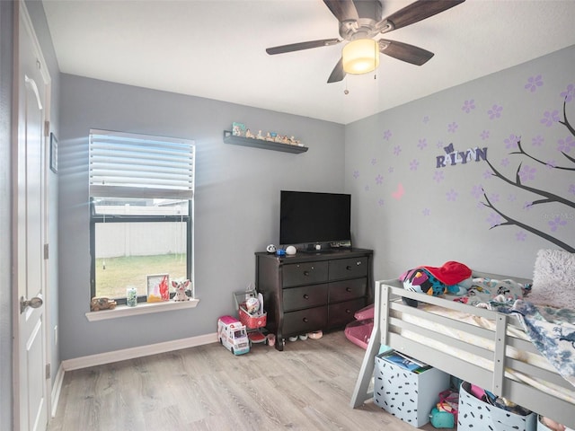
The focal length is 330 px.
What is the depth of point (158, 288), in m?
3.111
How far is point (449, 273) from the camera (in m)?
2.133
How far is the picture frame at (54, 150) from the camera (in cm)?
229.5
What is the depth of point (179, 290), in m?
3.140
